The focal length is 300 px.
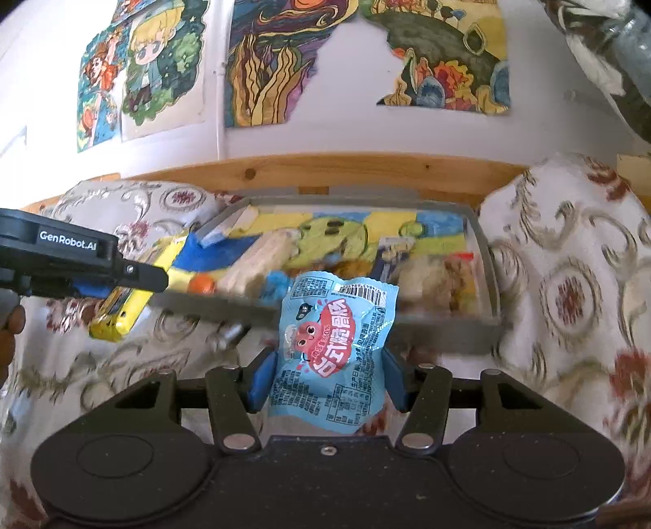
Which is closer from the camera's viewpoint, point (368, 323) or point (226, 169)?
point (368, 323)

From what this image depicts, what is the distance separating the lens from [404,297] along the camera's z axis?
0.22m

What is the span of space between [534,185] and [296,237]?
31.0 cm

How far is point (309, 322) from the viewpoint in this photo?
0.479 ft

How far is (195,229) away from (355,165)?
0.829 feet

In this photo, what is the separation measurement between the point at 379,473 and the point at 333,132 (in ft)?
1.71

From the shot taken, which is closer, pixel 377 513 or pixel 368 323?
pixel 377 513

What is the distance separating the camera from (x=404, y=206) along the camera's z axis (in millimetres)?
414

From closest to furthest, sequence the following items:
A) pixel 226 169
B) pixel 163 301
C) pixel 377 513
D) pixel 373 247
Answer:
1. pixel 377 513
2. pixel 163 301
3. pixel 373 247
4. pixel 226 169

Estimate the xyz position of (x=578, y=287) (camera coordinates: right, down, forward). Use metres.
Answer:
(0.194, 0.005, 0.178)

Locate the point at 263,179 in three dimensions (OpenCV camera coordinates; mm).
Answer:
(-107, -165, 466)

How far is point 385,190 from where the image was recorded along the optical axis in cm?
43.3

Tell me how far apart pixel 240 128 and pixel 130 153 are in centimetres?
31.2

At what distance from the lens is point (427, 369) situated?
97 mm

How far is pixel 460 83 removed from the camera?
1.305 feet

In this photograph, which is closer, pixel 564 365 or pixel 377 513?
pixel 377 513

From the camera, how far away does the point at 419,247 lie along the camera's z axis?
0.35m

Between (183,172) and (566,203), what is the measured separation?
576 millimetres

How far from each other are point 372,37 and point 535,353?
0.52 meters

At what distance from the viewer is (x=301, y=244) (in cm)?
38.4

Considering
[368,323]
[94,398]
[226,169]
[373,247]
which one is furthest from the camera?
[226,169]

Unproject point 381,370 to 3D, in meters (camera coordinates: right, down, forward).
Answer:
(0.023, 0.040, 0.131)

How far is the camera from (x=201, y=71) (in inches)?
18.31
